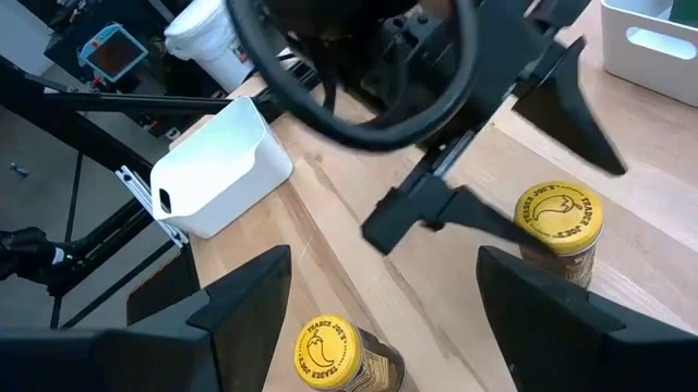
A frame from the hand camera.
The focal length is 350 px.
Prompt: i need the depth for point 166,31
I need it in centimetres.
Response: 209.9

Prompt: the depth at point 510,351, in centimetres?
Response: 8.8

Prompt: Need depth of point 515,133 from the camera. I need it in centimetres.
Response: 38.7

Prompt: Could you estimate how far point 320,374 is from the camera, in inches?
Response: 9.1

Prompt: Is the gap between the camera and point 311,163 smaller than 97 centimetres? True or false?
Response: true

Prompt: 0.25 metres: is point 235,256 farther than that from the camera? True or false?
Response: true

